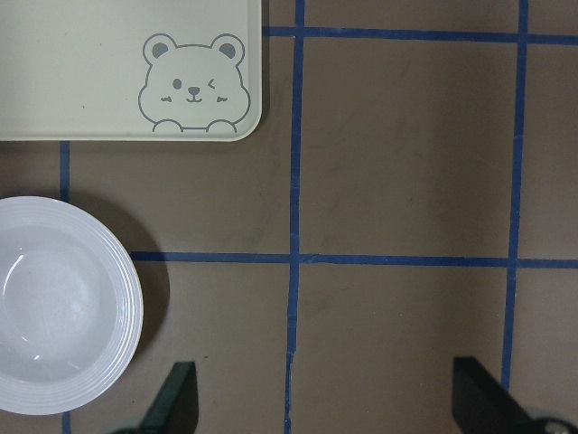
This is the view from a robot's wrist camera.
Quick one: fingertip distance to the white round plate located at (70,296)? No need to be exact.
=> 0.37 m
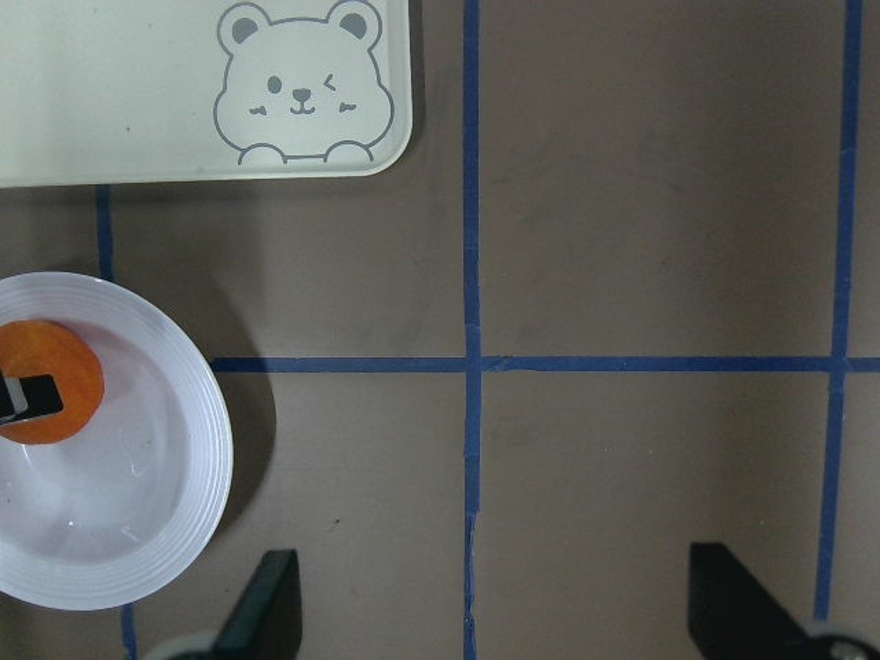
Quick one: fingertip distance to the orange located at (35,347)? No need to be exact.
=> 0.35 m
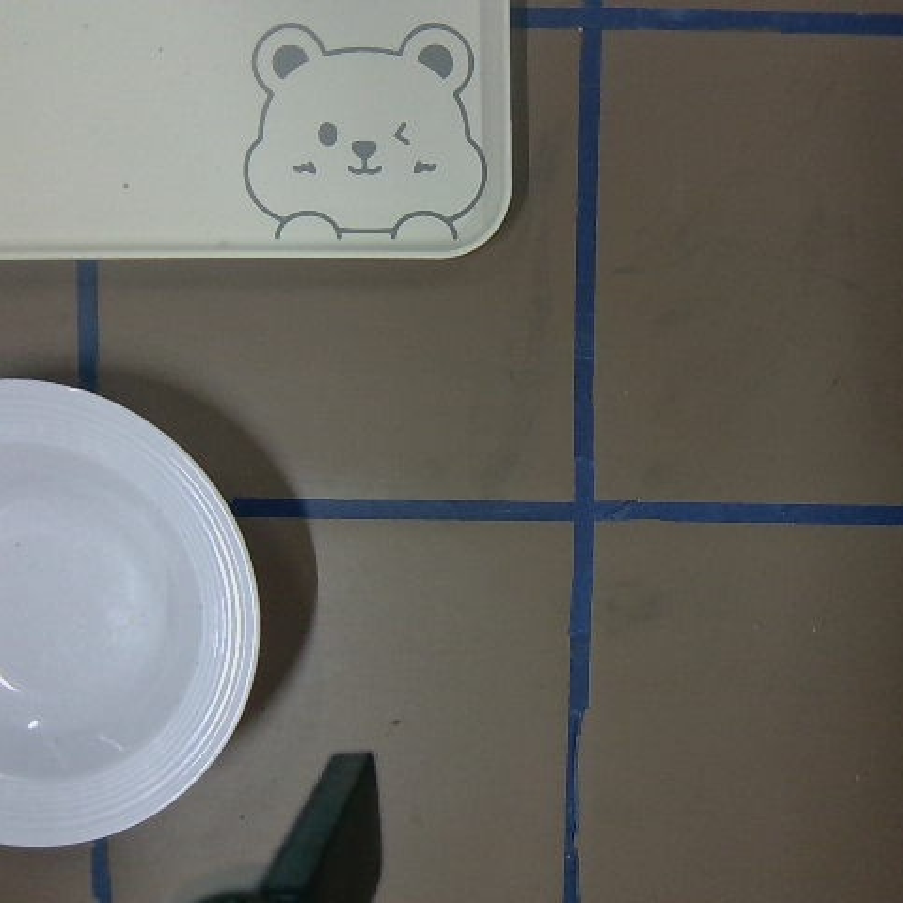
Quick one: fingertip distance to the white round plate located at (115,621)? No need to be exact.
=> 0.36 m
